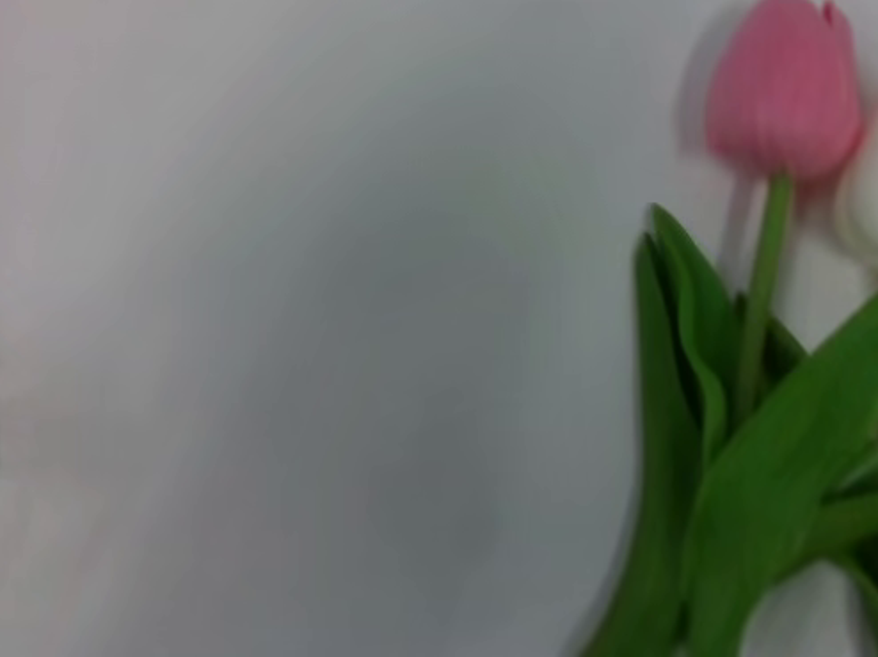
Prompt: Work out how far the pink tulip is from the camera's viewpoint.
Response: The camera is 27 cm from the pink tulip.

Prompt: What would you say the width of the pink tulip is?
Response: The pink tulip: about 4 cm.

